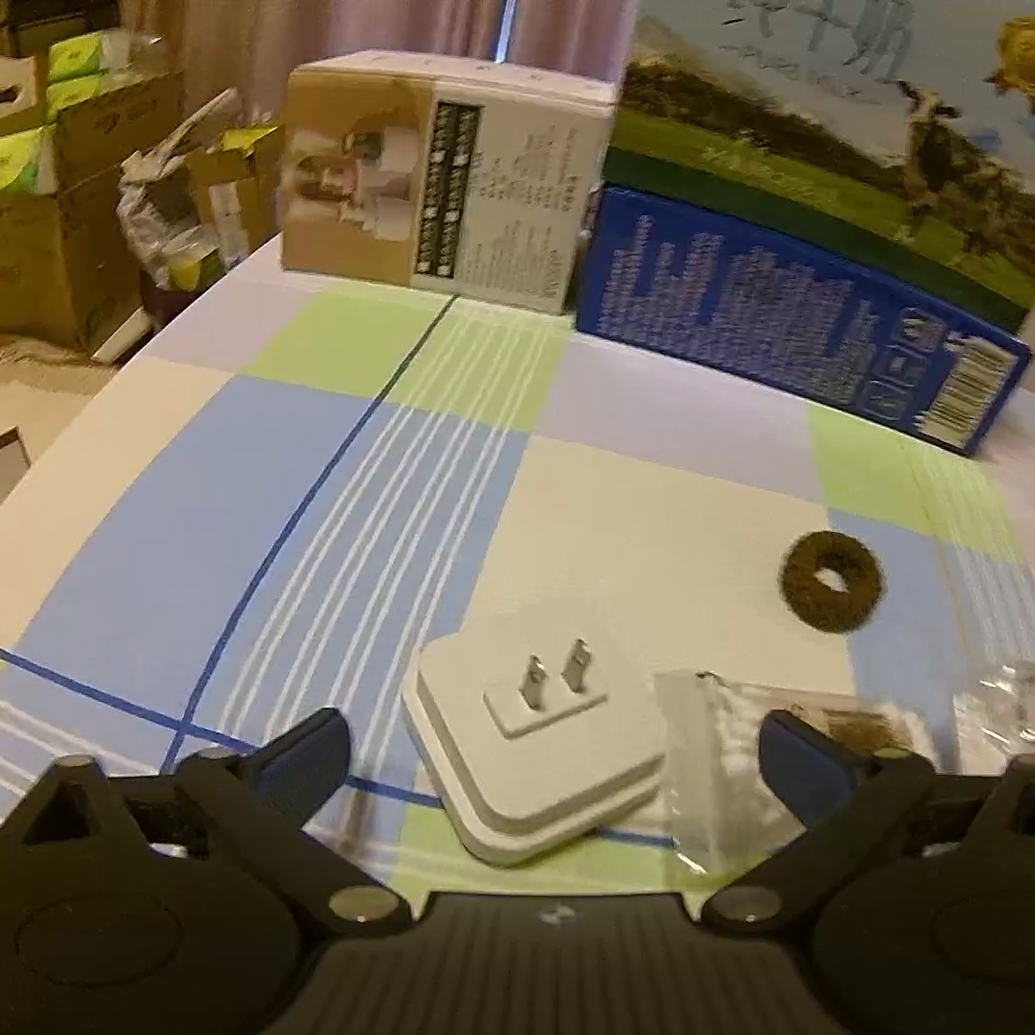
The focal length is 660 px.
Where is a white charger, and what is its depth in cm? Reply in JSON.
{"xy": [538, 727], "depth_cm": 16.0}
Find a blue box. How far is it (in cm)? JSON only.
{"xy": [689, 283], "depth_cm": 33.1}
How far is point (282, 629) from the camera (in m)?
0.20
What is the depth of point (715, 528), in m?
0.27
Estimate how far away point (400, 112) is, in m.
0.28
